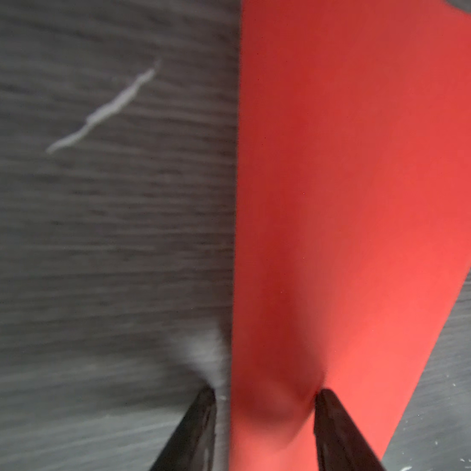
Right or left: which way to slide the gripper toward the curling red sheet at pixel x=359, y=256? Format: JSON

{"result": "right"}

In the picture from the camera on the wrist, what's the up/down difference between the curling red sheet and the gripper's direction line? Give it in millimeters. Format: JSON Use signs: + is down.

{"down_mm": -49}

